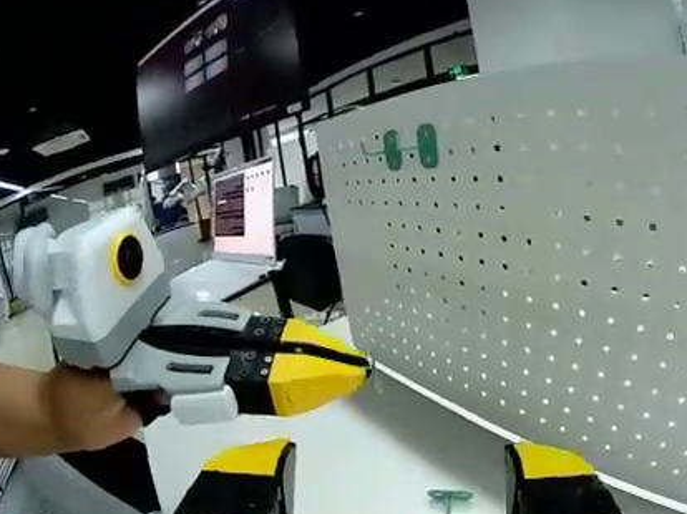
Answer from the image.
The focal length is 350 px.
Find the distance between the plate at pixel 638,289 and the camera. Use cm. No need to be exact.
About 18 centimetres
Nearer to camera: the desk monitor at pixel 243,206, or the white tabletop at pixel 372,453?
The white tabletop
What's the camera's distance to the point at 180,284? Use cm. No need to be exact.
About 83 centimetres
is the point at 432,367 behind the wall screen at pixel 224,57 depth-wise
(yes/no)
No
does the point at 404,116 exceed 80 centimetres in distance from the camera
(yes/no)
No
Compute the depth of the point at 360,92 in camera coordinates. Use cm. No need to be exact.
About 470 centimetres
